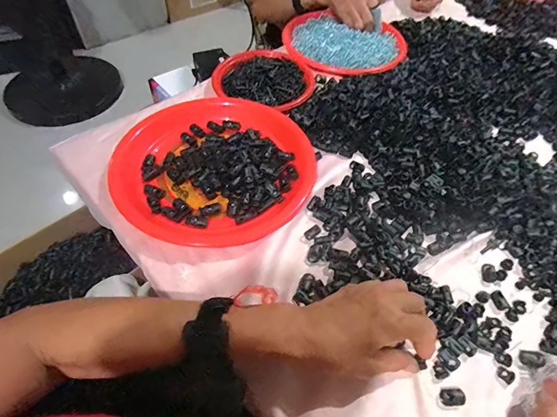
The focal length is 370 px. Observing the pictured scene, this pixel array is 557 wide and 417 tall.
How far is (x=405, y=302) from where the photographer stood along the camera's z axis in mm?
333

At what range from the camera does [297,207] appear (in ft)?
1.44

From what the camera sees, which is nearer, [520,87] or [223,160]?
[223,160]

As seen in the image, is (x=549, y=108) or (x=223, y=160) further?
(x=549, y=108)

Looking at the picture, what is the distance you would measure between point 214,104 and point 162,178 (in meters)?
0.15

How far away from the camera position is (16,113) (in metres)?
1.44

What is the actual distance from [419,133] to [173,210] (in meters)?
0.35

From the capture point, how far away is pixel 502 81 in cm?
58.1

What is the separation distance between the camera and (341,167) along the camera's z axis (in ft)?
1.64

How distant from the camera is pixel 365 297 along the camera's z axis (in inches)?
12.65

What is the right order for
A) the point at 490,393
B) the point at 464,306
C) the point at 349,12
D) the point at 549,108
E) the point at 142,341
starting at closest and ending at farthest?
the point at 142,341
the point at 490,393
the point at 464,306
the point at 549,108
the point at 349,12

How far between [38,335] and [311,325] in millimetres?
213

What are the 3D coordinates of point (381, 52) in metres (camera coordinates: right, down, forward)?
(0.182, -0.275, 0.643)

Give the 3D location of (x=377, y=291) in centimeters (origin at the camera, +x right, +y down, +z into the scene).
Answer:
(9.0, 7.5, 33.0)

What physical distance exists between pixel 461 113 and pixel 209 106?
0.39 metres

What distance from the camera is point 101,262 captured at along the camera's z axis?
0.84 meters

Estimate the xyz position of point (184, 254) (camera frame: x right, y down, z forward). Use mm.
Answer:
(-105, 51, 409)

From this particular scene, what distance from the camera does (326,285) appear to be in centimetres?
39.6

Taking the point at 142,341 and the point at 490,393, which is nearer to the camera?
the point at 142,341

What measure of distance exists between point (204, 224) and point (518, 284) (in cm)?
36.4

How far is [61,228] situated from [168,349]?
64.7 centimetres

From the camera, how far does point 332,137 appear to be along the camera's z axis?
524 millimetres

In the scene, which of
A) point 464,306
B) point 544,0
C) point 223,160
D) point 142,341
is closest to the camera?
point 142,341
